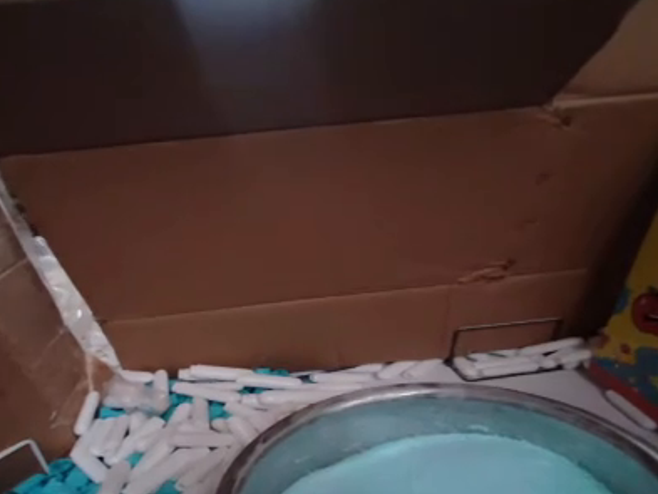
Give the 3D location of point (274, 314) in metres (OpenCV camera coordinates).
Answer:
(-0.069, 0.110, 0.650)

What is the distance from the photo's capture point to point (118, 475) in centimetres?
46.2

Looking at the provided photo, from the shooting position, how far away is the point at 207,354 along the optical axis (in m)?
0.65

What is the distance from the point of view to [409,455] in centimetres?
48.1

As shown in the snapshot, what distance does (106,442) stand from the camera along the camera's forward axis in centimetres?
51.4

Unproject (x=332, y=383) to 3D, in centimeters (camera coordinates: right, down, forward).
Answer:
(0.5, 23.3, 65.5)

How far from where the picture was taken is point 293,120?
1.88 meters

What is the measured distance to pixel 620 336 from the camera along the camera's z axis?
636 mm

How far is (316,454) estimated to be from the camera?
18.97 inches

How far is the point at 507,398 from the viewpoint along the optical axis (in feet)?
1.62

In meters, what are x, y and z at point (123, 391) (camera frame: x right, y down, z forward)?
(-0.251, 0.227, 0.594)

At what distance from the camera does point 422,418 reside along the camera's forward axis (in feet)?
1.75
